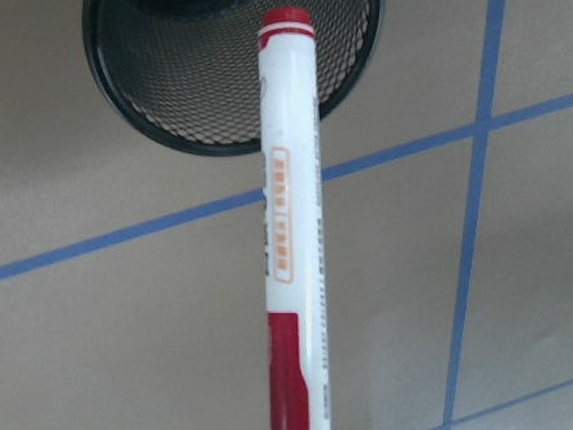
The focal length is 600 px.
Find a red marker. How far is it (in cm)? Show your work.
Pixel: (296, 291)
Edges: (267, 245), (321, 243)
Apparent size = √((321 - 267)² + (245 - 243)²) = 54 px
Real size ≈ 1.3 cm
Distance from the camera = focal length · real size / apparent size = 600 · 1.3 / 54 = 14.4 cm
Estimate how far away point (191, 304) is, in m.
0.419
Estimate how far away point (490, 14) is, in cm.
33.0
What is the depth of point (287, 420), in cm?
13.3
